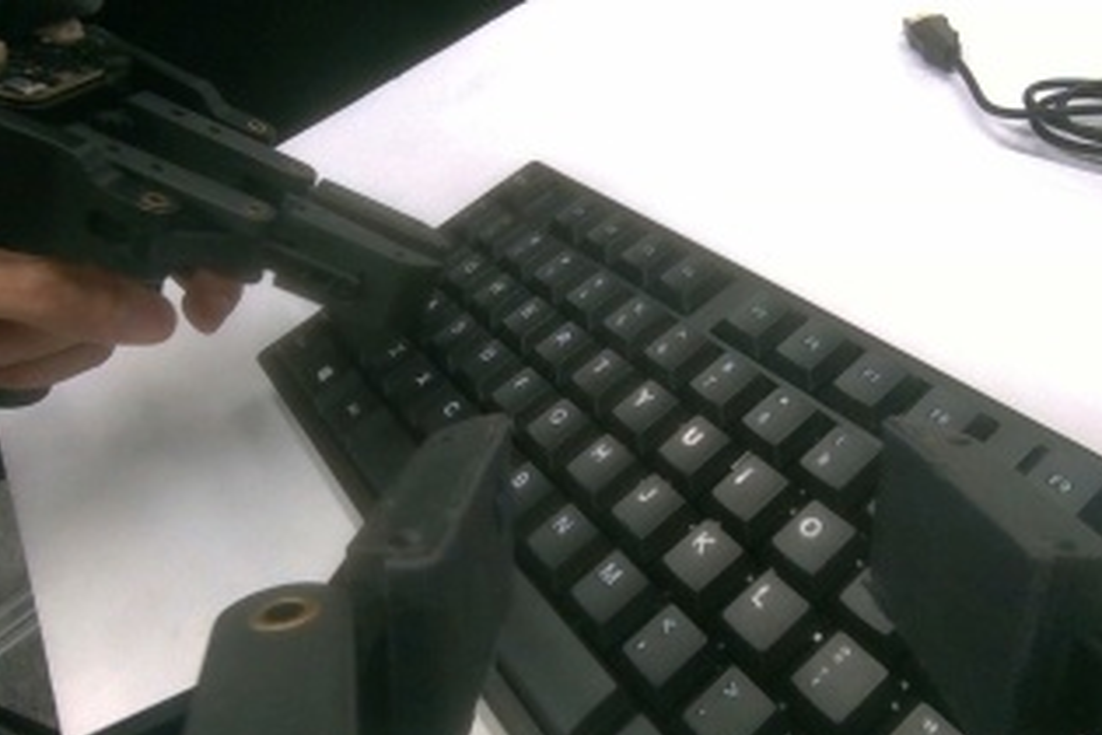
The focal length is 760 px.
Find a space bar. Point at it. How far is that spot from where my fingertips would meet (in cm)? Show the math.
Where the fingertips would meet: pixel (685, 464), depth: about 11.2 cm
Space bar: pixel (571, 694), depth: about 15.4 cm
Forward = object depth - fingertip depth = 15.4 - 11.2 = 4.2 cm
Right of the fingertips: about -2.0 cm
Down from the fingertips: about 4.9 cm
Straight-line distance = sqrt(forward^2 + right^2 + down^2) = sqrt(4.2^2 + (-2.0)^2 + 4.9^2) = 6.8 cm
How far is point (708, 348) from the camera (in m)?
0.20
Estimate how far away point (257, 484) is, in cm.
24.4
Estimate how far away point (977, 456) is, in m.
0.09
